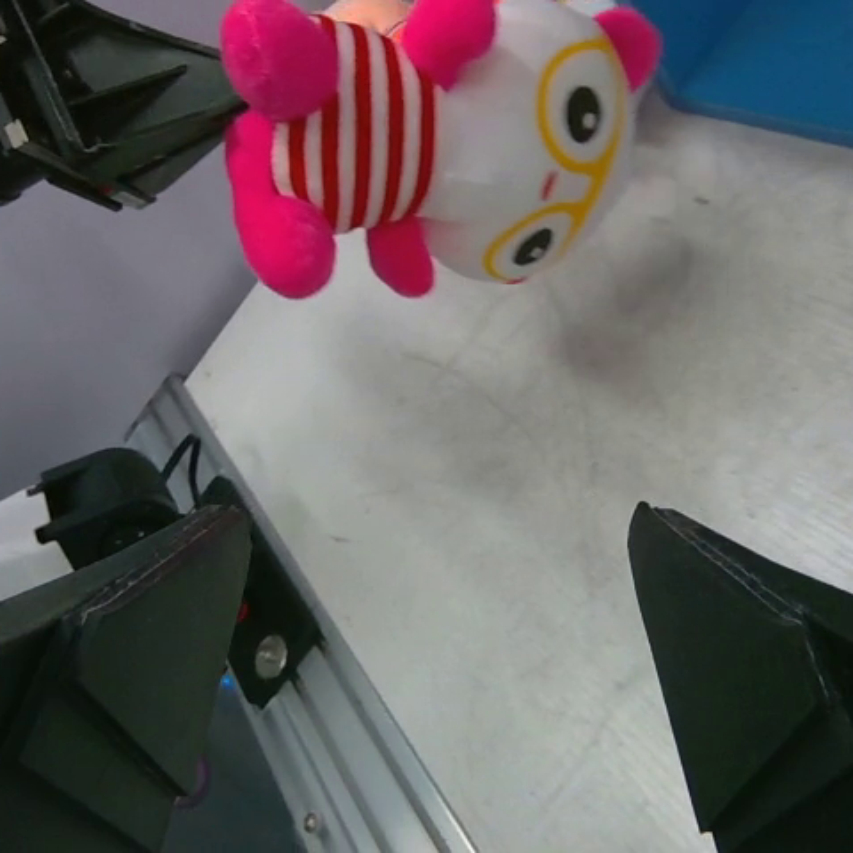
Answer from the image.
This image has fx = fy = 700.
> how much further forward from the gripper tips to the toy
Approx. 179mm
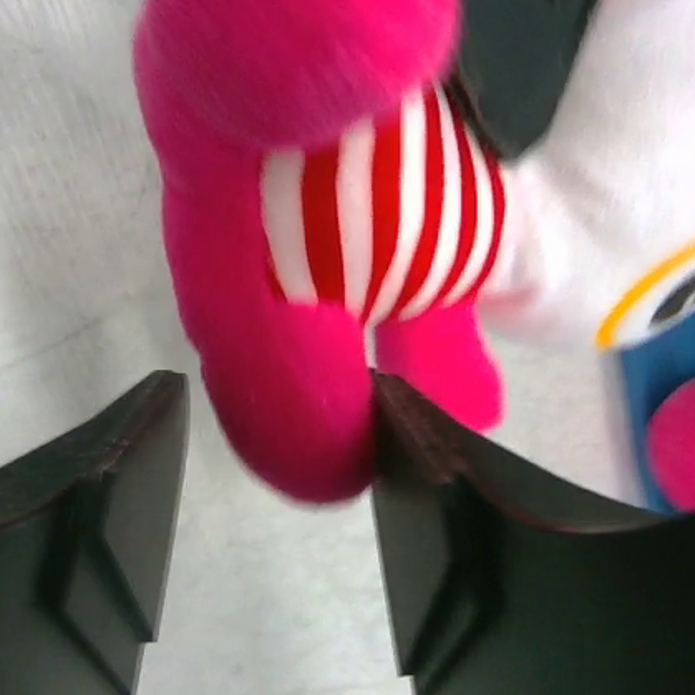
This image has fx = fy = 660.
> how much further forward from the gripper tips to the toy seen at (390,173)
Approx. 14mm
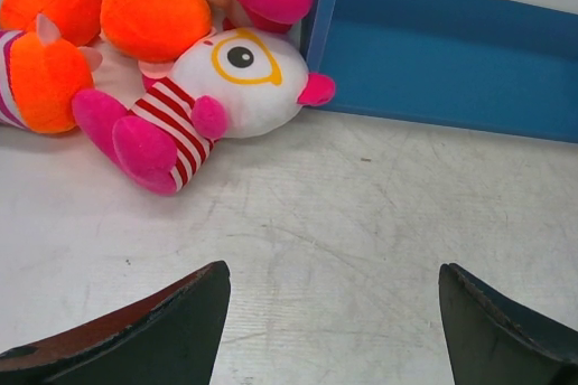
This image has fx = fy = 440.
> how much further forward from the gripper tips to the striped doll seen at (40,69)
Approx. 199mm
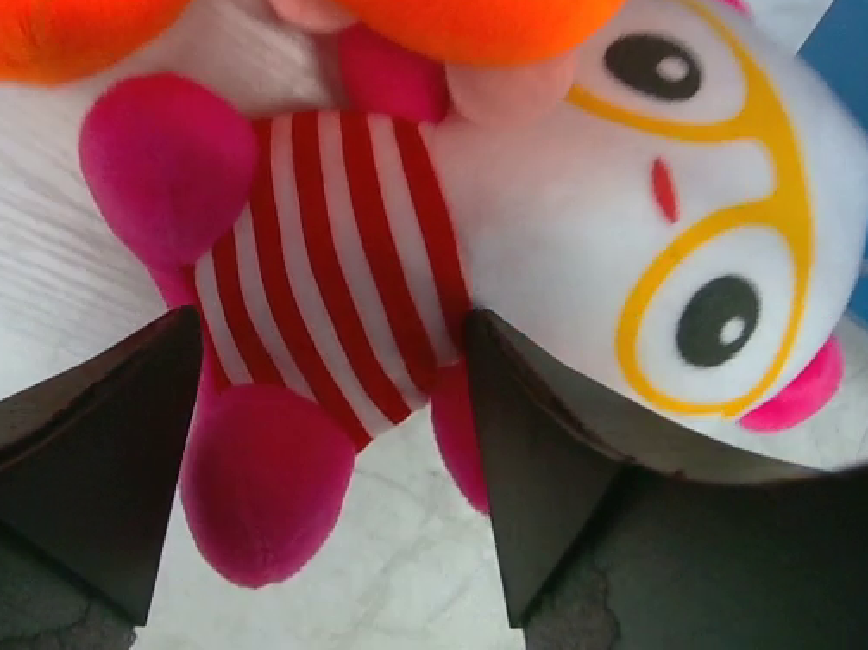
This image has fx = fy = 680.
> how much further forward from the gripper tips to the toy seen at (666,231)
Approx. 6mm
